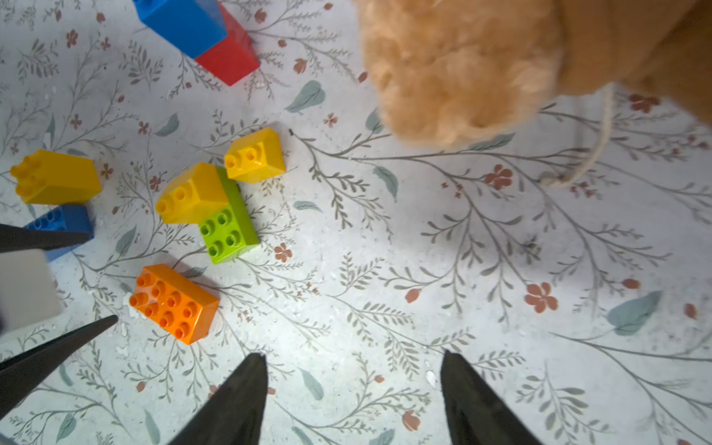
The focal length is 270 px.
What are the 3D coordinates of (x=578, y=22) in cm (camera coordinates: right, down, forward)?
(7.8, -6.5, 9.3)

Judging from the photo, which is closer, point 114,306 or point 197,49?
point 197,49

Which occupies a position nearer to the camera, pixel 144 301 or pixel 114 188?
pixel 144 301

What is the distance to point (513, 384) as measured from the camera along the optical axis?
0.178 m

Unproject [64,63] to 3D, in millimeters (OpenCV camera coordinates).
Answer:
(-293, -149, 268)

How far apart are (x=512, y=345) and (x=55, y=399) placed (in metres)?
0.407

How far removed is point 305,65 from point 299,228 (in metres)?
0.120

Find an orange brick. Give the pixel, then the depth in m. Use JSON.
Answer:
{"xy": [174, 304], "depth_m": 0.208}

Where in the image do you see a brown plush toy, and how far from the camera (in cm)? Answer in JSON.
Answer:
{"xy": [474, 52], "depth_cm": 10.1}

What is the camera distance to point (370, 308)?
198 mm

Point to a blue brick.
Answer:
(63, 225)

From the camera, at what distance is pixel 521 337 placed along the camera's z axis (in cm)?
17.7

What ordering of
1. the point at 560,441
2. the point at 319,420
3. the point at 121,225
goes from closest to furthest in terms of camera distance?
the point at 560,441, the point at 319,420, the point at 121,225

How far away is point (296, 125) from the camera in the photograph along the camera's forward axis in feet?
0.696

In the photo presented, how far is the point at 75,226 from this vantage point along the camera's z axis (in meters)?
0.244

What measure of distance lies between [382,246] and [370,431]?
0.407 feet

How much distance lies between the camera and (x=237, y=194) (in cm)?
21.6

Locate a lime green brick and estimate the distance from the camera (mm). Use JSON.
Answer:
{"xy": [227, 229], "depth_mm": 202}

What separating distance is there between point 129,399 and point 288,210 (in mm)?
217

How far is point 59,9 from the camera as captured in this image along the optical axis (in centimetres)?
27.0

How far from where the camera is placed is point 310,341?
0.684 feet
